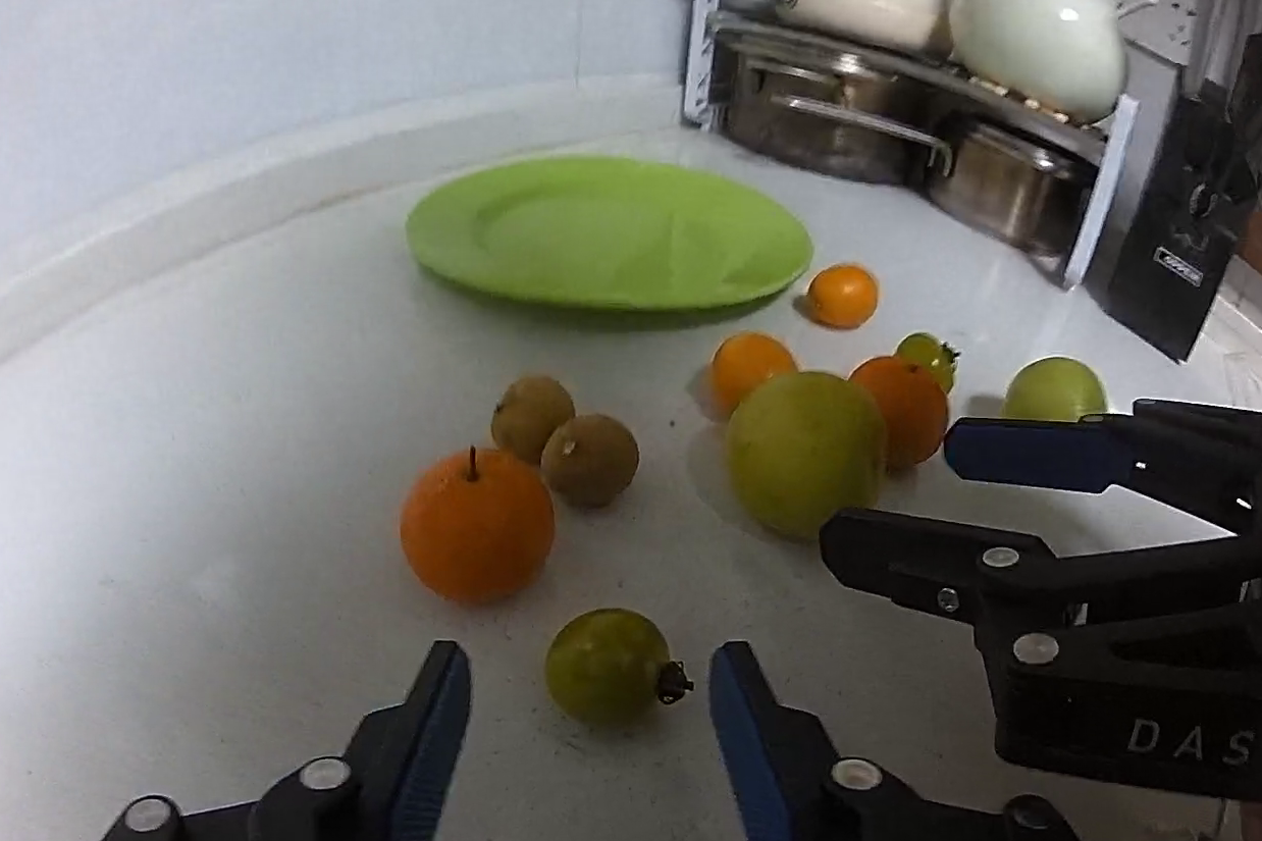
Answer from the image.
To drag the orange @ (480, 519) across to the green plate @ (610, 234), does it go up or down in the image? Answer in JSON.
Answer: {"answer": "up"}
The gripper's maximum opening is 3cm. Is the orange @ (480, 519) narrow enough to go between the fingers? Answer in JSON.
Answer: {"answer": false}
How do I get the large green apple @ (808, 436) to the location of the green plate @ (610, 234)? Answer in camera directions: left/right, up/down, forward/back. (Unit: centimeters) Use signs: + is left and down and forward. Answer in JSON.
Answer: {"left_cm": 4.9, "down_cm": -13.0, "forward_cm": 16.5}
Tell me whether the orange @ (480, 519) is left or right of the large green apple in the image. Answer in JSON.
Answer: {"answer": "left"}
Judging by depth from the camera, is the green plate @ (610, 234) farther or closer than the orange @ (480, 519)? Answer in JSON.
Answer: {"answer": "farther"}
